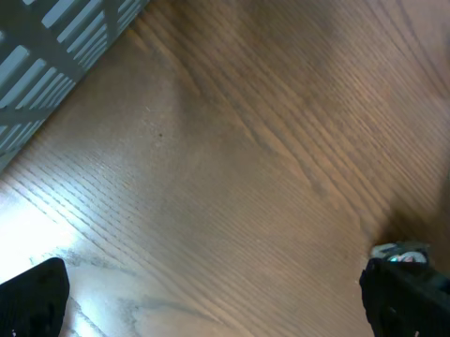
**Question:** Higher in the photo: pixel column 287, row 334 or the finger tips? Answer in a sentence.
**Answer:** The finger tips are higher in the photo.

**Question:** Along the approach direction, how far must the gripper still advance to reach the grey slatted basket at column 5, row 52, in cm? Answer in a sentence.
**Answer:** For the fingertips to be even with the grey slatted basket at column 5, row 52, the arm must advance 4.7 cm.

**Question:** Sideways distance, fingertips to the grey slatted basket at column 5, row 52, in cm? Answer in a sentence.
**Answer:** Compared with the fingertips, the grey slatted basket at column 5, row 52 sits off to the side by 7.5 cm left.

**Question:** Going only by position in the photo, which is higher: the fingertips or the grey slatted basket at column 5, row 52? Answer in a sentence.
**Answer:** In the photo, the grey slatted basket at column 5, row 52 appears higher than the fingertips.

